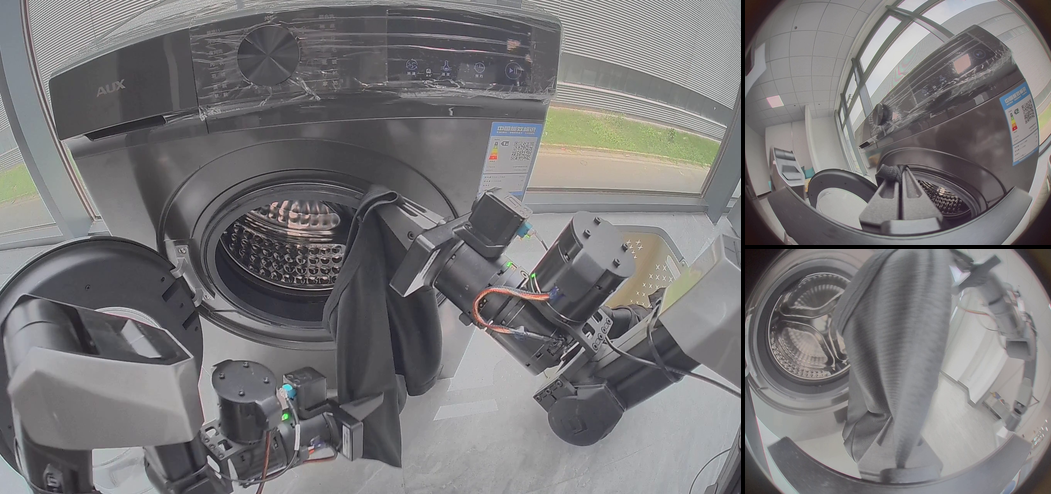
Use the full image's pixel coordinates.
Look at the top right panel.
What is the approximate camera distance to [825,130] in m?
2.710

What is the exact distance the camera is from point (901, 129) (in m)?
0.187

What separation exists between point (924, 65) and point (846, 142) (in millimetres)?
3653

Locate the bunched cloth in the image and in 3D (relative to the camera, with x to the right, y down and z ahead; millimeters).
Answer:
(889, 172), at (-8, 47, 70)

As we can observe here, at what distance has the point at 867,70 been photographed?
53.56 inches

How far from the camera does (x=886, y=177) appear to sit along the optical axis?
6.7cm

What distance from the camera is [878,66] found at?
1215mm

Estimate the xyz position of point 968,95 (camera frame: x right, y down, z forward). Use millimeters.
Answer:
(102, -39, 94)

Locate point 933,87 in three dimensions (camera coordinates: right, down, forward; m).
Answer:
(0.060, -0.059, 0.127)

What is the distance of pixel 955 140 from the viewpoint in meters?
0.119

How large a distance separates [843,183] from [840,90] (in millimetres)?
2945

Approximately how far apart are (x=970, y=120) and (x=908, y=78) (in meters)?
0.147

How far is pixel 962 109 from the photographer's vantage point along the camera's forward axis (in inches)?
4.14

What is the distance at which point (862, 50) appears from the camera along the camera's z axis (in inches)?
54.82

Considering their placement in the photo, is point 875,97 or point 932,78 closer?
point 932,78

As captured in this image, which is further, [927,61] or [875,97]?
[875,97]

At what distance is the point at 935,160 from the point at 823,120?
4.209 metres

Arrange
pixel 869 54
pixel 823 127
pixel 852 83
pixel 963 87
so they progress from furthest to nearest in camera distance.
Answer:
pixel 823 127 > pixel 852 83 > pixel 869 54 > pixel 963 87
